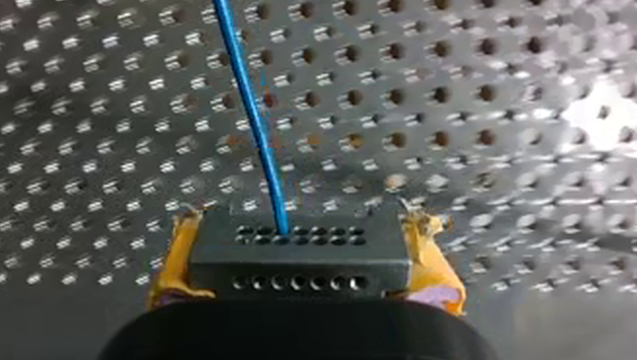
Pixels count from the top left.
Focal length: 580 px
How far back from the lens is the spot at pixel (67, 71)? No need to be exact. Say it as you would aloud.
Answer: twenty-eight centimetres
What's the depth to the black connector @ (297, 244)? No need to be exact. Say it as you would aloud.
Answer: eleven centimetres
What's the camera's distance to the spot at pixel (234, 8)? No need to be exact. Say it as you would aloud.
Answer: twenty-seven centimetres
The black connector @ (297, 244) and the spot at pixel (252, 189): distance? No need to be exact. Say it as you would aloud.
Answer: seventeen centimetres
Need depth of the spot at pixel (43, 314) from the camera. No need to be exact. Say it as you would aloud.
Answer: thirty-one centimetres
